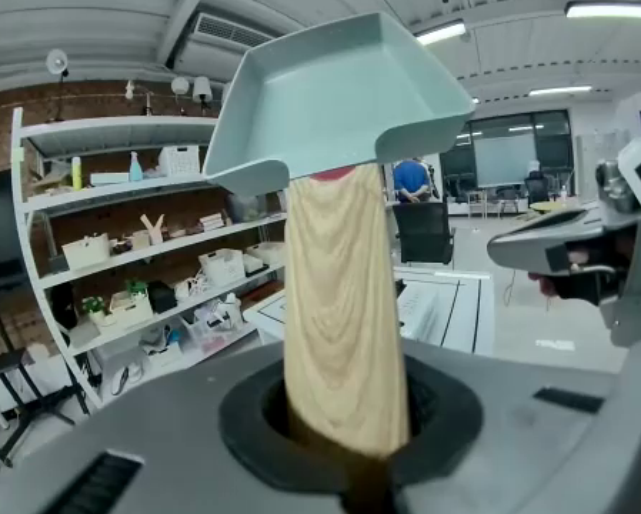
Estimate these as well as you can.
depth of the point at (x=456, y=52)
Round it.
Around 1.8 meters.
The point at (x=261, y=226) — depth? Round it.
2.5 meters from the camera.
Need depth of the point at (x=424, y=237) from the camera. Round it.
Maybe 1.8 meters.
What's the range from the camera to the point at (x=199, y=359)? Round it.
The point at (x=199, y=359) sits about 1.5 meters away.
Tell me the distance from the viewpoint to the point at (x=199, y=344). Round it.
Its depth is about 1.5 meters.
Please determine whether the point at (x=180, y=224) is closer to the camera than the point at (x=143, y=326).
No.
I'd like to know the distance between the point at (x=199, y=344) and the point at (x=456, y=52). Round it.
~4.3 meters
